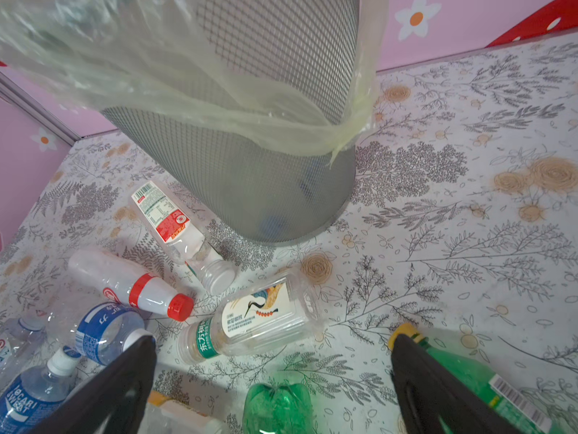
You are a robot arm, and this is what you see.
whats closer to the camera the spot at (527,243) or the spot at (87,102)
Pretty sure it's the spot at (87,102).

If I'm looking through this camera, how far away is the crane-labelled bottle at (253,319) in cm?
I'd say 23.6 centimeters.

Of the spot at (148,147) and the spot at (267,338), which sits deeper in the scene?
The spot at (267,338) is further.

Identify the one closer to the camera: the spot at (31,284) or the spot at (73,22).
the spot at (73,22)

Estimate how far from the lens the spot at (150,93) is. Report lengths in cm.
The spot at (150,93) sits about 11.2 centimeters away.

